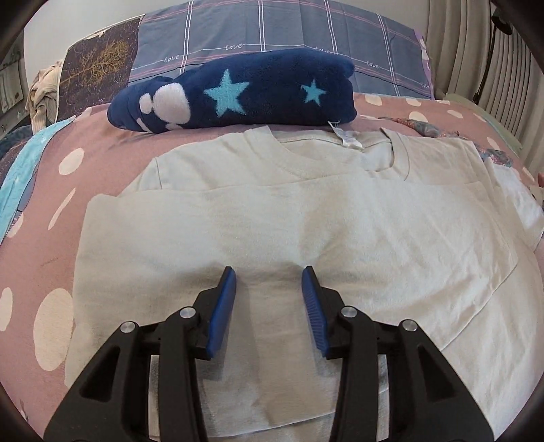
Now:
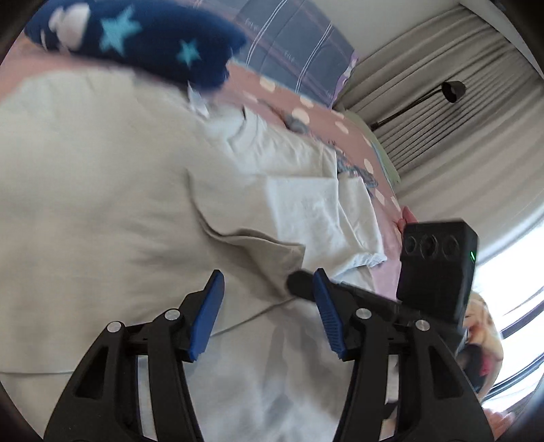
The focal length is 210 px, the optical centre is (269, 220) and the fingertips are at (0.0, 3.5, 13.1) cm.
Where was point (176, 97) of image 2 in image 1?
[327, 139]
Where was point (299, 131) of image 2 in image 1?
[434, 134]
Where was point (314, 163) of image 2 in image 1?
[463, 161]
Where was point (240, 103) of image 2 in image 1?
[373, 126]
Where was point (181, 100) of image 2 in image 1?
[332, 140]
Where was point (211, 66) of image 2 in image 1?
[342, 99]
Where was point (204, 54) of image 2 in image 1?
[330, 90]
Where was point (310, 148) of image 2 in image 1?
[453, 147]
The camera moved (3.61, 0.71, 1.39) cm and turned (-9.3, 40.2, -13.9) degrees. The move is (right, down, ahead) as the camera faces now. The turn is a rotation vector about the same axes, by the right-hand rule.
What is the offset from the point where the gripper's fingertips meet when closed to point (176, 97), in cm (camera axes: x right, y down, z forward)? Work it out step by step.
Match in image 1: (327, 139)
Lens distortion: too large to triangulate
Estimated depth ~ 16.3 cm
Right of the camera ~ -9.0 cm
Down from the camera ~ -11.9 cm
From the fingertips = (right, down, depth) - fingertips = (-9.0, -11.9, 16.3) - (0.0, 3.5, 13.1) = (-9.0, -15.4, 3.2) cm
Between the fingers? no
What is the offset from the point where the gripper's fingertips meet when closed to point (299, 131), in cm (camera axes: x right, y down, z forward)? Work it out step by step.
Match in image 1: (434, 134)
Lens distortion: too large to triangulate
Estimated depth ~ 31.8 cm
Right of the camera ~ 4.9 cm
Down from the camera ~ -14.6 cm
From the fingertips = (right, down, depth) - fingertips = (4.9, -14.6, 31.8) - (0.0, 3.5, 13.1) = (4.9, -18.1, 18.7) cm
Between the fingers? no
